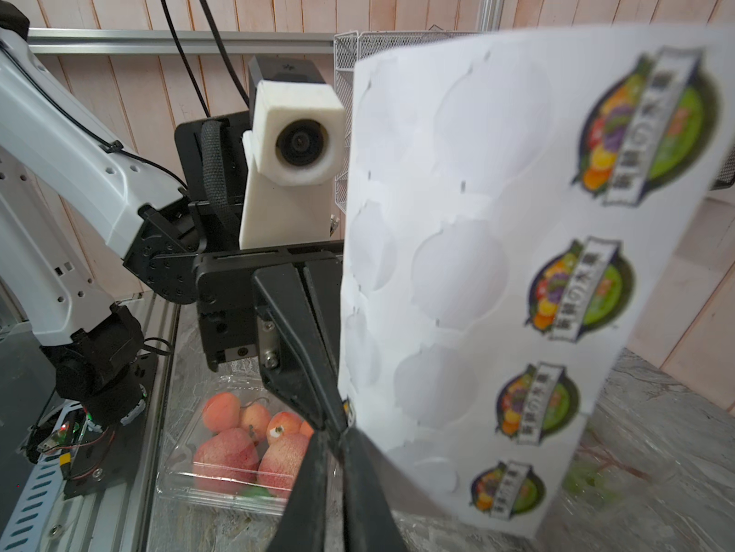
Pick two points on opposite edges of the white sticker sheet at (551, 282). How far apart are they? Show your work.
Actual size ≈ 9.8 cm
Opposite edges: (538, 526), (566, 28)
Size in the image = √((566 - 538)² + (526 - 28)²) = 499 px
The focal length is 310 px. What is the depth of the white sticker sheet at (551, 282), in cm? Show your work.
Depth = focal length × actual size / size in the image = 310 × 9.8 / 499 = 6.1 cm
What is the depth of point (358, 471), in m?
0.072
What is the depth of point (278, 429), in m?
0.350
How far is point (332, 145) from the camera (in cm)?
12.6
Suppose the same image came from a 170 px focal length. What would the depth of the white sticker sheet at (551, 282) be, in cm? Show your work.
Depth = focal length × actual size / size in the image = 170 × 9.8 / 499 = 3.3 cm
